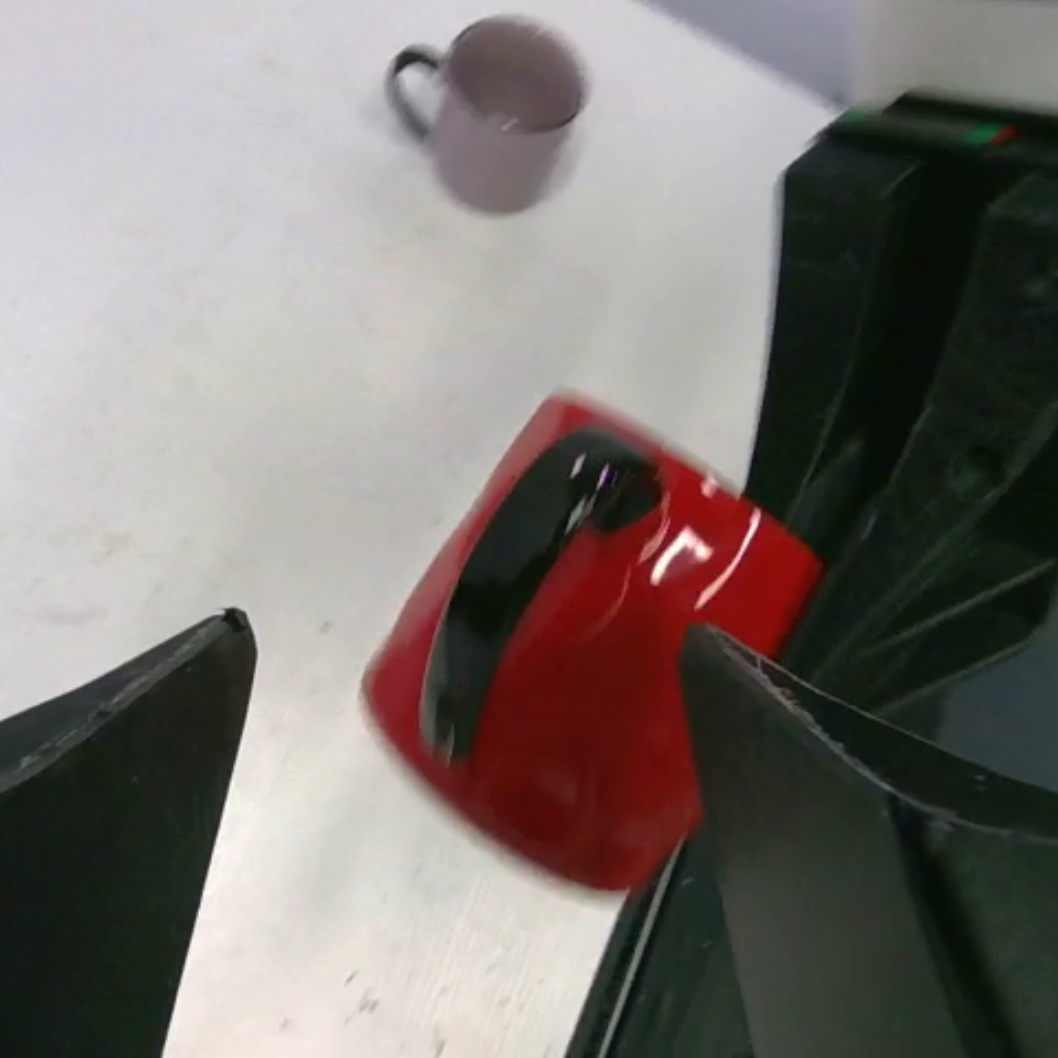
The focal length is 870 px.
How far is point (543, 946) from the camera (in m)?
0.47
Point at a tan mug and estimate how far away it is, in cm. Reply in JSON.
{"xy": [516, 87], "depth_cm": 58.6}
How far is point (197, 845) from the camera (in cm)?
12.6
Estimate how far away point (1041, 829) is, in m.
0.06
